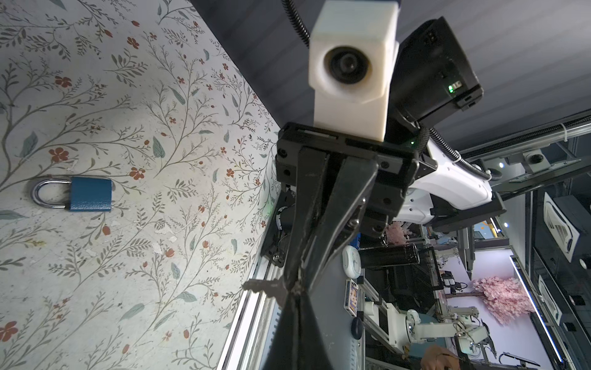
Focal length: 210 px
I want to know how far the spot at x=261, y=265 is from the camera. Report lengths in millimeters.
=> 438 millimeters
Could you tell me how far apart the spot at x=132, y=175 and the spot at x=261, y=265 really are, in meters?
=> 0.274 meters
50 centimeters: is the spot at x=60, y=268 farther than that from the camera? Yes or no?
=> no
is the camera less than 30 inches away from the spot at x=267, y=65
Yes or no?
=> yes
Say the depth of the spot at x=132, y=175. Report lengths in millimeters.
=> 290 millimeters
